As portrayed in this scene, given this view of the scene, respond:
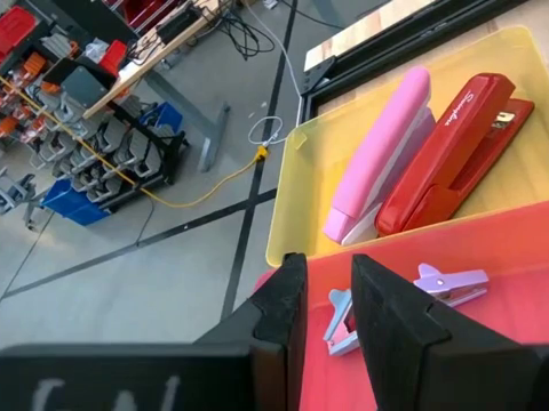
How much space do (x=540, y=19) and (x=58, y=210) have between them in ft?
12.143

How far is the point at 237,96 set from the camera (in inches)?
123.36

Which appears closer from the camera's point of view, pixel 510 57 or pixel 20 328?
pixel 510 57

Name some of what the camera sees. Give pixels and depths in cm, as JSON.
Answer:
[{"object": "light blue staple remover", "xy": [448, 281], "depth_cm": 25.6}, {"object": "pink stapler", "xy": [379, 154], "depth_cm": 32.6}, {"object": "red stapler", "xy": [448, 148], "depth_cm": 29.2}]

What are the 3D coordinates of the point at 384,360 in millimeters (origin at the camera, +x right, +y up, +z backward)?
(23, -32, -75)

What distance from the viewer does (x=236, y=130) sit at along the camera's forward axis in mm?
2777

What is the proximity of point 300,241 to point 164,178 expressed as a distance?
8.877 feet

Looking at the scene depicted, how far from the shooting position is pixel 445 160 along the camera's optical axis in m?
0.292

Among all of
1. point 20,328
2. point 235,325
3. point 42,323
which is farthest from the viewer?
point 20,328

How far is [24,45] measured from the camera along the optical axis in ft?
7.313

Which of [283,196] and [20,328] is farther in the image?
[20,328]

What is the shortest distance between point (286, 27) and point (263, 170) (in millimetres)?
1760

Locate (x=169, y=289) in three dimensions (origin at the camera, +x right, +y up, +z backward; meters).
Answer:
(-0.594, -0.480, -2.144)

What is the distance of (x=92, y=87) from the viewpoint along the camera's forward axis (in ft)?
7.385

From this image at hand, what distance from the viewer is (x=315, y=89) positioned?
0.557 meters

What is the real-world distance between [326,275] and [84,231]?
3.710 m

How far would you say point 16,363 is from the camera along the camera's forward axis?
0.036 metres

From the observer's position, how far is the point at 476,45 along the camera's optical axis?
0.320 m
